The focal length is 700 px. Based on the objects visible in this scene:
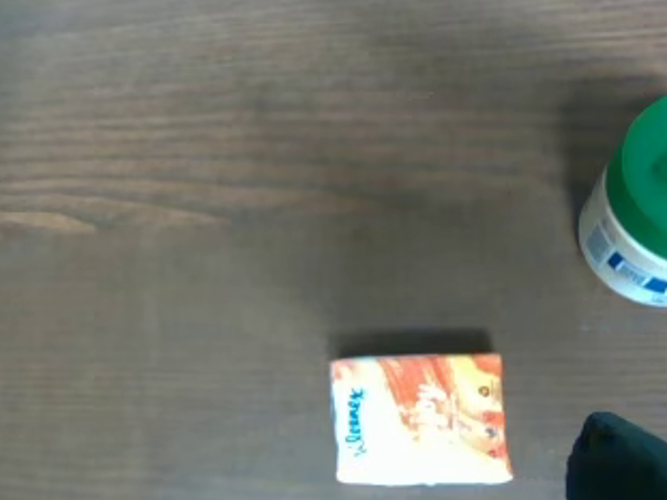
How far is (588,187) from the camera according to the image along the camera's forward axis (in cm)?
36.3

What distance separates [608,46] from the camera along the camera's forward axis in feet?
1.270

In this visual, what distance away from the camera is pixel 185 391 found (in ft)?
1.141

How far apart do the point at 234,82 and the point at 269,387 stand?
6.98 inches

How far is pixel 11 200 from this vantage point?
1.284 ft

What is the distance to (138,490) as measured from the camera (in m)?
0.335

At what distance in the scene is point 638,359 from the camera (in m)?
0.335

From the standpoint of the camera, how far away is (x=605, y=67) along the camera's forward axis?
383 mm

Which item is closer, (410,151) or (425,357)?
(425,357)

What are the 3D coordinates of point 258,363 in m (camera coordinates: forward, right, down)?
(0.349, -0.038, 0.056)

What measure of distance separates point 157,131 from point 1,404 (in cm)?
17.4

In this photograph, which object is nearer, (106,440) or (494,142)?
(106,440)

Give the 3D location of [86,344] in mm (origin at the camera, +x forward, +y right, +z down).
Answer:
(360, -132, 50)

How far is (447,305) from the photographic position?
35.0cm

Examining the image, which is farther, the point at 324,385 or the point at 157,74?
the point at 157,74

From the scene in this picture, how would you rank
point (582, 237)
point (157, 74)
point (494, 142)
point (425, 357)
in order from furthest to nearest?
point (157, 74)
point (494, 142)
point (582, 237)
point (425, 357)

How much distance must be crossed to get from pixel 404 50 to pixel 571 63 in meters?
0.088

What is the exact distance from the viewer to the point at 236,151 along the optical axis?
388 mm

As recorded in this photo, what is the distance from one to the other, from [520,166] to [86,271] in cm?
23.7

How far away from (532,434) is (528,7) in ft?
0.753

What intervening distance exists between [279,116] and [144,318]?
13.5cm

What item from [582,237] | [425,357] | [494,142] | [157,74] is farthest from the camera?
[157,74]

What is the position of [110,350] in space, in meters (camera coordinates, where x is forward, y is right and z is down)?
(0.358, -0.118, 0.053)
